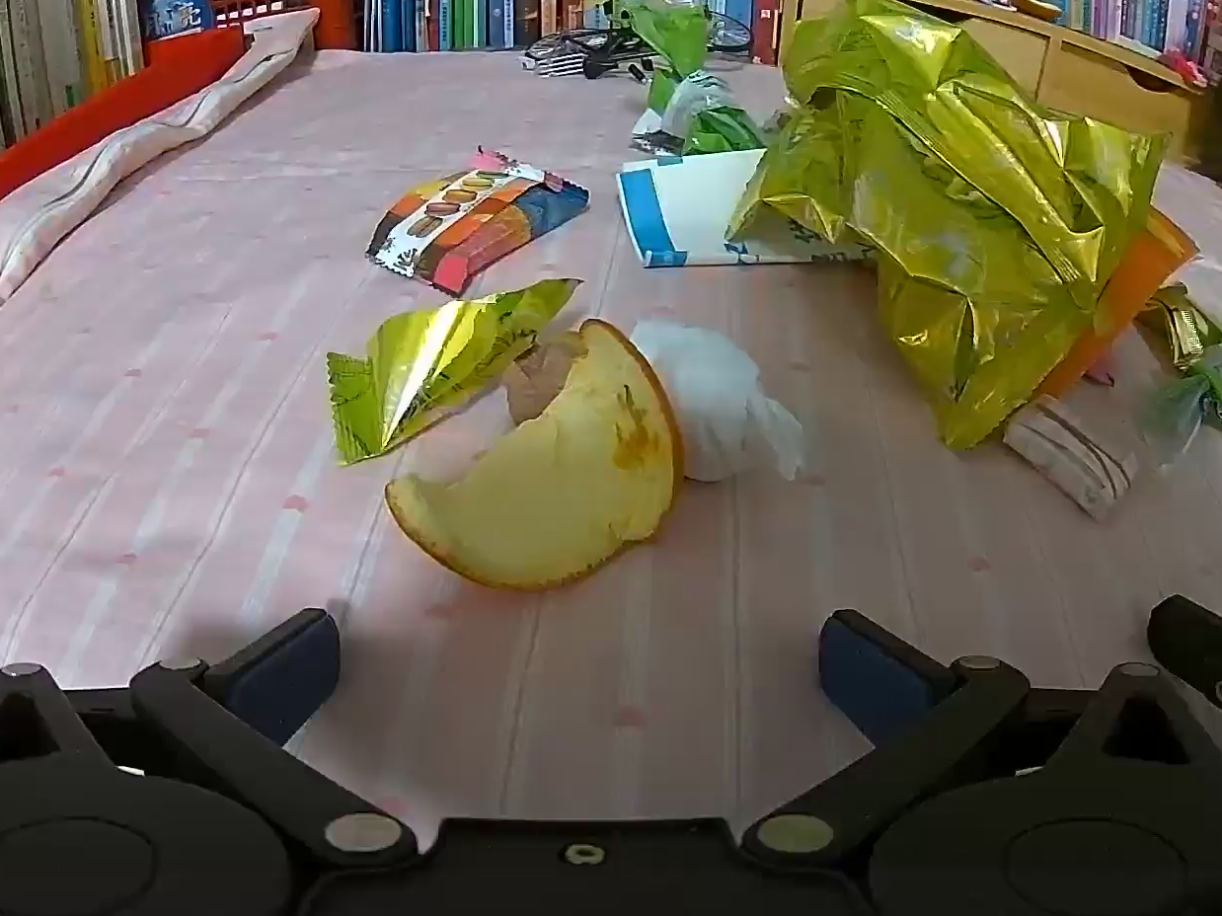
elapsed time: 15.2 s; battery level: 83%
which of the pink cloth seen at x=123, y=429 and the orange peel seen at x=558, y=480 does the camera see from farther away The pink cloth.
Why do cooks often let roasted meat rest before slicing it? Resting helps the meat hold on to more of its juices when it is cut.
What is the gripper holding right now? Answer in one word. Nothing
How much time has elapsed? The elapsed time is 15.2 seconds.
Planning a pinch grasp on the small gold-green wrapper seen at x=441, y=363: how wide is it? About 2.7 cm.
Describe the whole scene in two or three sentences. A piece of fruit peel, a crumpled white tissue and several shiny or colourful wrappers lie on a pale pink striped cloth. Rows of books and some wooden furniture are visible in the background. A dark gripper with two open fingers reaches in from the bottom of the view.
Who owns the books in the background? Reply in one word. Unknown
